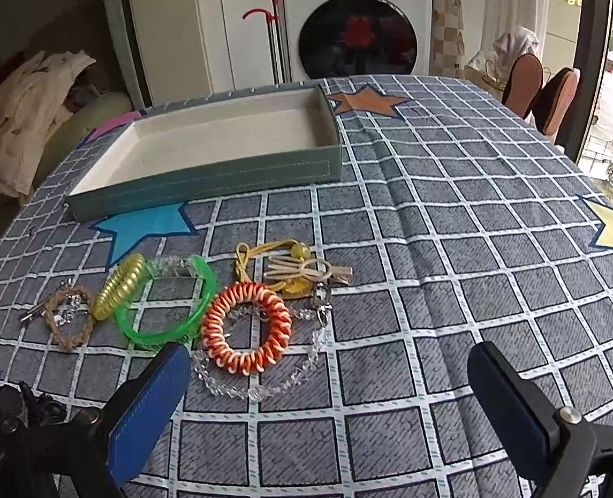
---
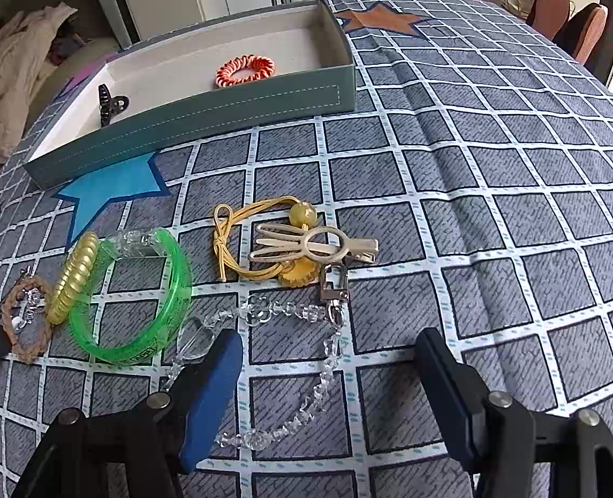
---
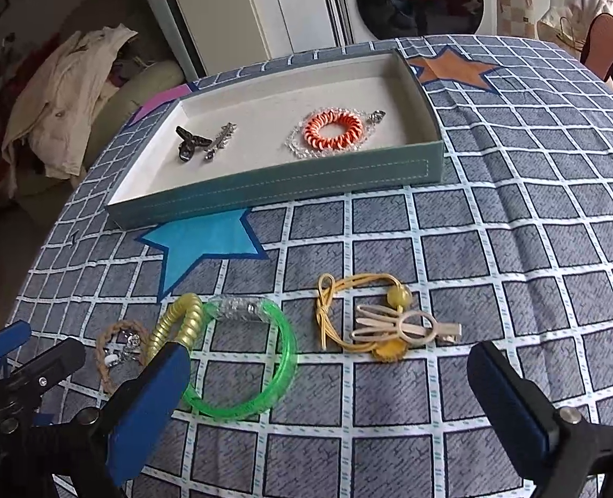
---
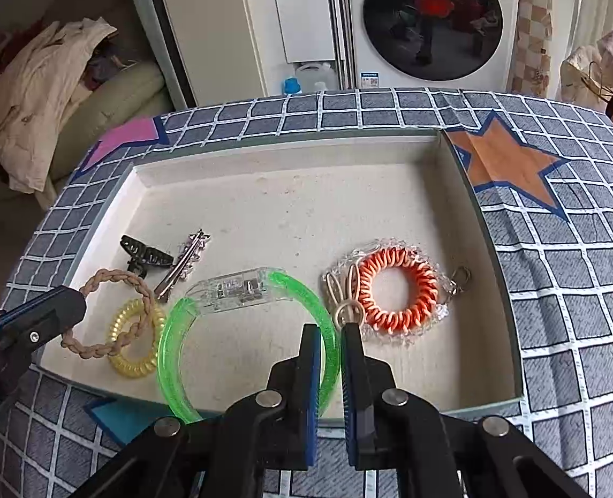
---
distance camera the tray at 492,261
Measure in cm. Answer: 16.5 centimetres.
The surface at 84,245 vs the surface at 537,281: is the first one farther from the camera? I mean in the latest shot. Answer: Yes.
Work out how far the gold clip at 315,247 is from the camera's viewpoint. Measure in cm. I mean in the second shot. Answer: 14.6 centimetres.
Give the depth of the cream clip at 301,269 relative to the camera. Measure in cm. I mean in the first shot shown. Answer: 21.0 centimetres.
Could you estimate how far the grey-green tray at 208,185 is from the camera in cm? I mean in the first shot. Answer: 28.9 centimetres.
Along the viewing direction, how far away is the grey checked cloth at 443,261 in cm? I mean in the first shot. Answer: 21.5 centimetres.
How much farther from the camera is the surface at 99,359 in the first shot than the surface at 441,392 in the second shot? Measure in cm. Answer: 9.7 centimetres.
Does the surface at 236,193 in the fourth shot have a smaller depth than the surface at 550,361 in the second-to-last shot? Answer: No.
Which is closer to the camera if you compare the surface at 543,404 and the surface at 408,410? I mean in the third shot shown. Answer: The surface at 543,404.
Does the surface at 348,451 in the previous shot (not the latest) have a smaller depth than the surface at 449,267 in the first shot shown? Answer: Yes.
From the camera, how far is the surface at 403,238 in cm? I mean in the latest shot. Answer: 22.2 centimetres.
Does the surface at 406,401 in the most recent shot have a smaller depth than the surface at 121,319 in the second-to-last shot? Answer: Yes.
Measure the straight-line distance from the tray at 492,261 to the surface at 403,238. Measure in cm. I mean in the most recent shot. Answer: 6.9 centimetres.
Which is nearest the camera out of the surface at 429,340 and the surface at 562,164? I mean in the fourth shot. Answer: The surface at 429,340.
